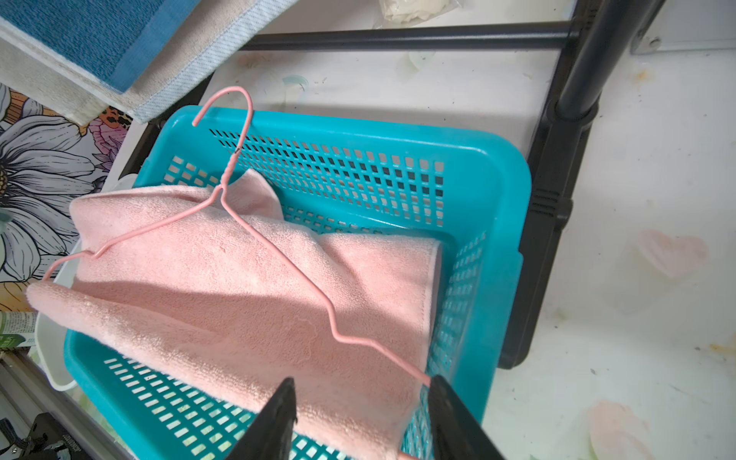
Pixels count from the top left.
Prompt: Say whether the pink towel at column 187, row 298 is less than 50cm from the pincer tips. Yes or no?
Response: yes

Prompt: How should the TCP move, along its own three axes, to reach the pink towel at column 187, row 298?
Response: 17.1cm left / 7.1cm down / 13.7cm forward

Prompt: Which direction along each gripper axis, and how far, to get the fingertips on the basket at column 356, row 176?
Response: 0.6cm left / 3.3cm up / 16.3cm forward

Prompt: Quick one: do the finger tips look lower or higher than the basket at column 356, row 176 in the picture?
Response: lower

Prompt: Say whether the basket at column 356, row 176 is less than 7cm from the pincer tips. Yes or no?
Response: no

